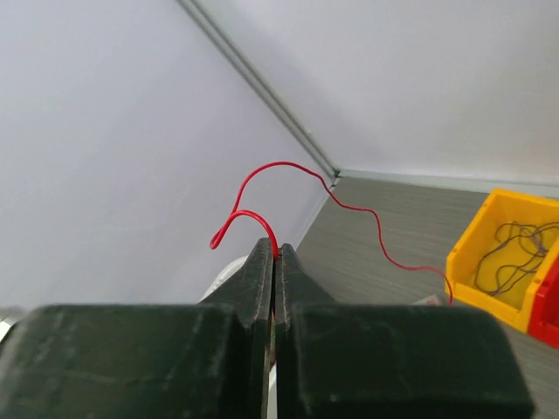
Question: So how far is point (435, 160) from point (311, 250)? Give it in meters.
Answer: about 0.342 meters

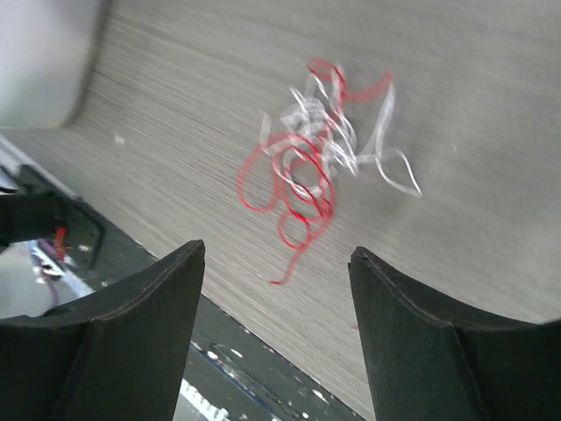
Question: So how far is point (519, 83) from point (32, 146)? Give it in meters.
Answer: about 0.582 meters

